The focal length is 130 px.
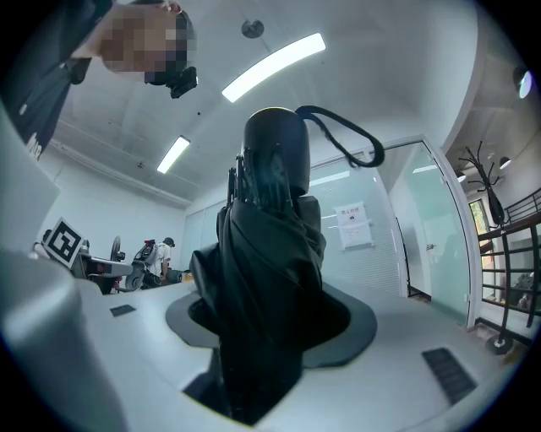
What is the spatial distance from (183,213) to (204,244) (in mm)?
1574

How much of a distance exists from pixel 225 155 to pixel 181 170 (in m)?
1.313

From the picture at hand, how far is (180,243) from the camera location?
2.783 meters

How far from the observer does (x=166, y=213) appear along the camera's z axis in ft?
9.097

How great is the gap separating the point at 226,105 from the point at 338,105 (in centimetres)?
173.3

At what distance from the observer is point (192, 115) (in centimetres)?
169.3

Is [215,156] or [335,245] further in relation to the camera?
[215,156]

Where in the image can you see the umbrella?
(265,271)

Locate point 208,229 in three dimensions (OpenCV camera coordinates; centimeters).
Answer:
(-121.0, 31.4, 228.3)

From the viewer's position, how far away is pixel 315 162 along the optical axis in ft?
4.775

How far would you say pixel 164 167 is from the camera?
5.830 ft

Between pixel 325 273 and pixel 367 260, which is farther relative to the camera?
pixel 325 273

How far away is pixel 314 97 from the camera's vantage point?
1.461 m

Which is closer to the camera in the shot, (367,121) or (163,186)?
(367,121)

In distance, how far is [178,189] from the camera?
3.140 meters

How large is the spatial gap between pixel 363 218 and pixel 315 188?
1.953 ft

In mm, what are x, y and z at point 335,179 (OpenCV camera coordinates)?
(698, -378, 1300)

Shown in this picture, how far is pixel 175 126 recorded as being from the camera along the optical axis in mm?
1789
